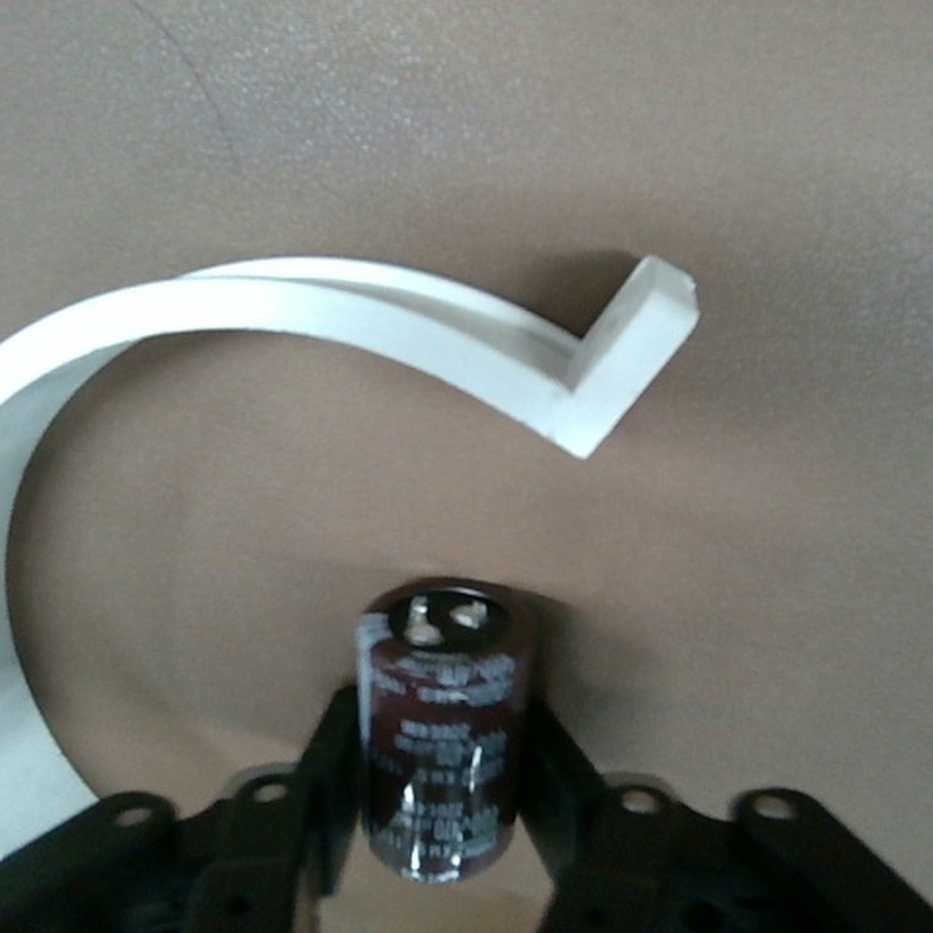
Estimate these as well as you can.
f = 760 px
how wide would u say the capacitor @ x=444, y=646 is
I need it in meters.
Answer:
0.027
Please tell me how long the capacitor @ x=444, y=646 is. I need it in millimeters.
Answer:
52
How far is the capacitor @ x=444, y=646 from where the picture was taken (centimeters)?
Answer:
12.3
